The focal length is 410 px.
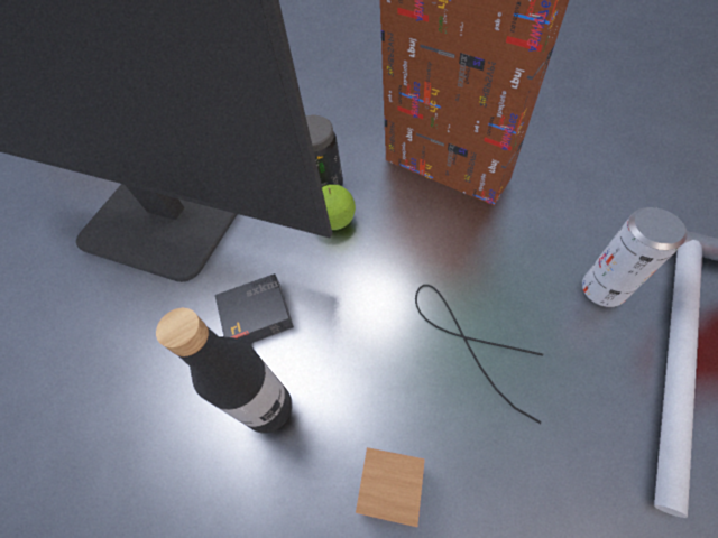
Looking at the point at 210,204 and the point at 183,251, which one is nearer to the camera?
the point at 210,204

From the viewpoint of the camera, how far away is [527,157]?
25.78 inches

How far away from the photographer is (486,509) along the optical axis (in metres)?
0.413

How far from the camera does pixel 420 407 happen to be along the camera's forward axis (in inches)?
18.50

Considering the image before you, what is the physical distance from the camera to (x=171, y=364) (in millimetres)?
522

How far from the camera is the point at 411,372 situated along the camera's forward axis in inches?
19.34

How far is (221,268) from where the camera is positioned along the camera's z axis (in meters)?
0.592

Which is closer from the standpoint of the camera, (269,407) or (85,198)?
(269,407)

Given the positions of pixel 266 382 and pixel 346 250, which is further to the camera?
pixel 346 250

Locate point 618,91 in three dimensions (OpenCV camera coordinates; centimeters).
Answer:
(45.0, -30.8, 71.7)

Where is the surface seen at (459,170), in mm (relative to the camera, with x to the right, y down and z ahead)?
(145, -142, 597)

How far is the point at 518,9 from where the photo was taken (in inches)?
15.46

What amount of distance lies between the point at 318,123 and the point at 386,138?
118 millimetres

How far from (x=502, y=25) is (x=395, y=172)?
27.8 cm

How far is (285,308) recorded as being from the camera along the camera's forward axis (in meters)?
0.518

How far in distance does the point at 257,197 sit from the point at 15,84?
0.960 feet

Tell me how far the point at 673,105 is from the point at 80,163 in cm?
92.0

